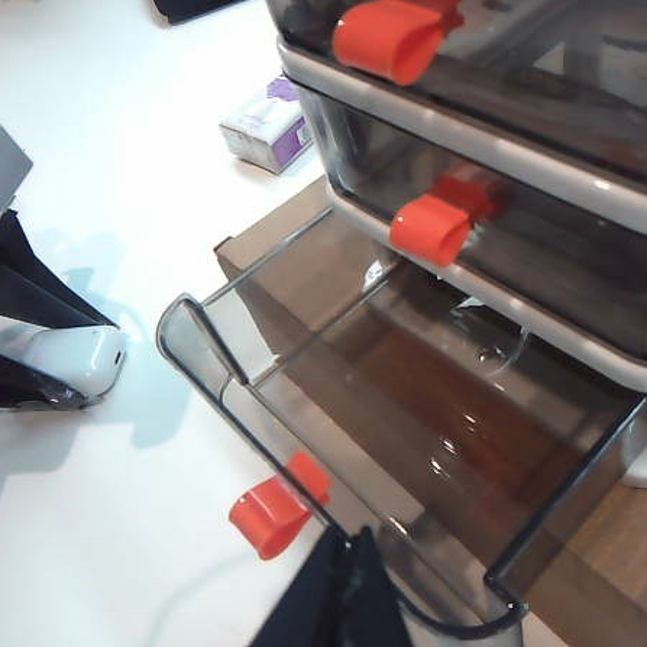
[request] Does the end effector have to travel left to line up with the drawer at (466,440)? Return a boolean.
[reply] False
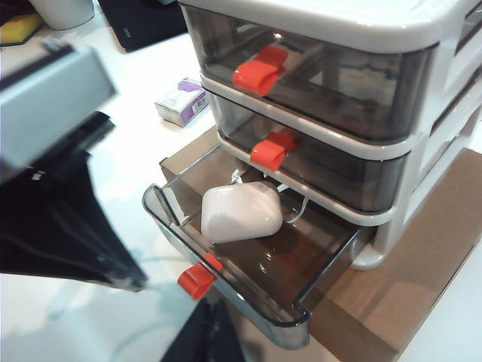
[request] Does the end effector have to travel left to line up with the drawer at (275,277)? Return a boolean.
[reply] False
